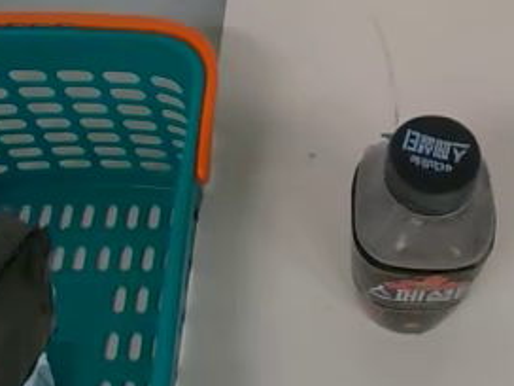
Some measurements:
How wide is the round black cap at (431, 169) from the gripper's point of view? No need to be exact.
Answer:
4 centimeters.
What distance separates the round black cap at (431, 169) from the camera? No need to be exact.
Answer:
30 centimeters.
